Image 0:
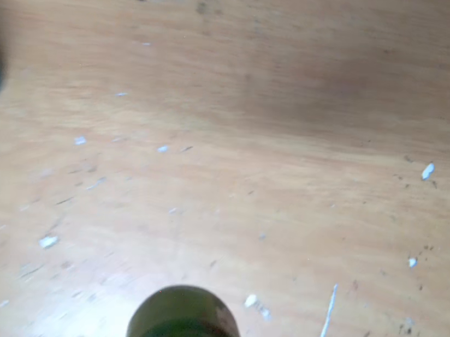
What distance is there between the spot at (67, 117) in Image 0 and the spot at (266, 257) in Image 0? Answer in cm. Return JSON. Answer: {"answer_cm": 13}
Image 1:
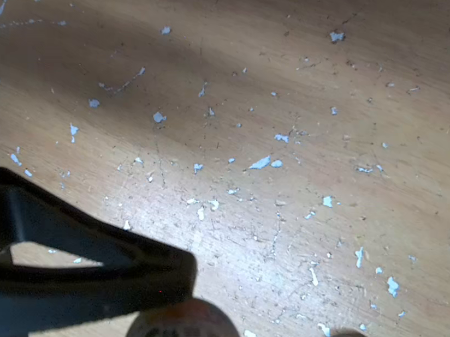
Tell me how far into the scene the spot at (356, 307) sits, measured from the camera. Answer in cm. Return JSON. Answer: {"answer_cm": 25}
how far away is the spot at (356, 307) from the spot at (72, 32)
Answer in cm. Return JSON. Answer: {"answer_cm": 25}
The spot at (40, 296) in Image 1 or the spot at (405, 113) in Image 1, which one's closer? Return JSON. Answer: {"answer": "spot at (40, 296) in Image 1"}
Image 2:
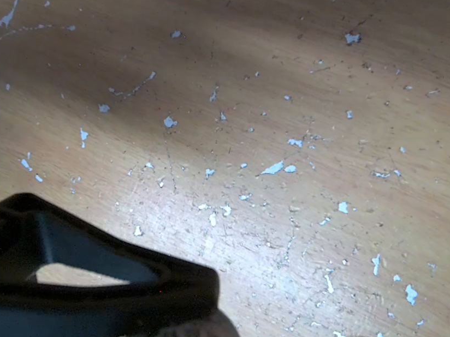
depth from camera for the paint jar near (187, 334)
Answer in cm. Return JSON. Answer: {"answer_cm": 9}
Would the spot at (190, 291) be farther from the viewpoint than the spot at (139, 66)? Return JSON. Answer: {"answer": false}
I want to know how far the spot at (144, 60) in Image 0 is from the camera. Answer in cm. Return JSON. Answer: {"answer_cm": 19}
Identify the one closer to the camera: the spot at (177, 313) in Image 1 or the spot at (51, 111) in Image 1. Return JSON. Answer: {"answer": "spot at (177, 313) in Image 1"}
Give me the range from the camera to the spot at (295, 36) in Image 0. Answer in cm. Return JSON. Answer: {"answer_cm": 20}
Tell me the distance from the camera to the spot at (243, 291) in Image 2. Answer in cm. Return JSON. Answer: {"answer_cm": 26}
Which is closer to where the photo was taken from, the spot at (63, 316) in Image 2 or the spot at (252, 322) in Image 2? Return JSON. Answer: {"answer": "spot at (63, 316) in Image 2"}
